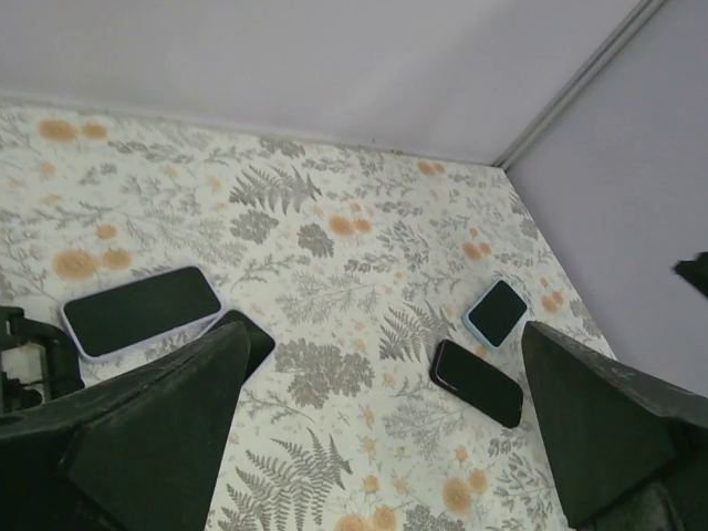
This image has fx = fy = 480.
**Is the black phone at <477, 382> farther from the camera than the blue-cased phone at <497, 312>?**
nope

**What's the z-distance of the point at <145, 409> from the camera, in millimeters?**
90 millimeters

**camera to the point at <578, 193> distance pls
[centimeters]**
96.1 centimeters

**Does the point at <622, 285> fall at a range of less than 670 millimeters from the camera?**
nope

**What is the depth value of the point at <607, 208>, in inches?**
35.7 inches

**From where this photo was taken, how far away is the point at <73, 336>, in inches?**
18.7 inches

